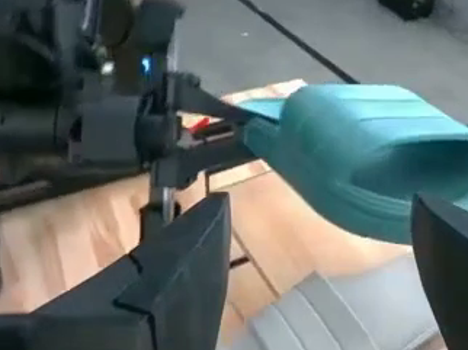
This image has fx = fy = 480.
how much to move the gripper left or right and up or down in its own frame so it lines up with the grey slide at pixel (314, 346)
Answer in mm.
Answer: right: 10 mm, down: 226 mm
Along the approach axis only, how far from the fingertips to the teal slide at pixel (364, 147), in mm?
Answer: 130 mm
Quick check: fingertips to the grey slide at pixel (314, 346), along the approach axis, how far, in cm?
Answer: 18.4 cm
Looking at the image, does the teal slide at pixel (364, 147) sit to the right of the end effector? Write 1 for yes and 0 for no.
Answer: 1
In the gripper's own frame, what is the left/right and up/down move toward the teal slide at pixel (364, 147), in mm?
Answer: right: 29 mm, down: 39 mm
